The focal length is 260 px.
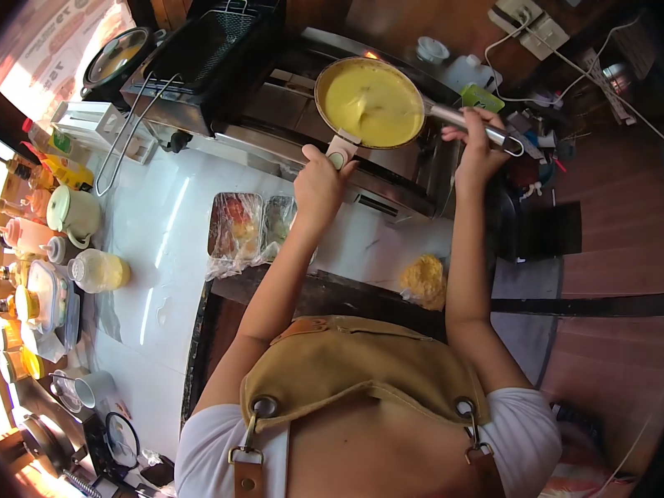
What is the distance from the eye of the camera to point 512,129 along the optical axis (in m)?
0.61

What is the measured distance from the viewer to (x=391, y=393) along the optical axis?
194 mm

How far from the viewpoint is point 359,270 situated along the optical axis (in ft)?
1.82

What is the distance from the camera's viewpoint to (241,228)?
492 millimetres

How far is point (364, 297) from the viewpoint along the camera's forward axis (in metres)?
0.55

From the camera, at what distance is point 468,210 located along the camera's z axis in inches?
11.21

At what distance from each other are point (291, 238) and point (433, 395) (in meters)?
0.25

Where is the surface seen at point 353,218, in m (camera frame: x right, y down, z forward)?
(0.048, -0.066, 0.558)

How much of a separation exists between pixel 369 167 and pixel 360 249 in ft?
0.62

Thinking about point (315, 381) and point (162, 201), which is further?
point (162, 201)

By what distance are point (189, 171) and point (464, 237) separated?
22.15 inches

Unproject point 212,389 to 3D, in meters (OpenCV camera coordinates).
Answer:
(-0.126, 0.149, 0.220)

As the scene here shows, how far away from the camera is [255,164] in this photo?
539mm

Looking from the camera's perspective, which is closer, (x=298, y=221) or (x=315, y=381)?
(x=315, y=381)

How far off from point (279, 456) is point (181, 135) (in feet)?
1.82

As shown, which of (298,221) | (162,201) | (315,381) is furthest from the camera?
(162,201)

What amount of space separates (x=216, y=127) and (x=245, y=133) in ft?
0.19

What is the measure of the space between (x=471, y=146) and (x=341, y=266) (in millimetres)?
371

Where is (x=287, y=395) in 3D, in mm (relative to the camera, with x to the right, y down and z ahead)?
(-38, 125, 190)

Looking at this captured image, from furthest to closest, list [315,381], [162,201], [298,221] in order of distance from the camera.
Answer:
1. [162,201]
2. [298,221]
3. [315,381]

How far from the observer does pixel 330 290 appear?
54.1 cm

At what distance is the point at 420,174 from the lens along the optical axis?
21.57 inches
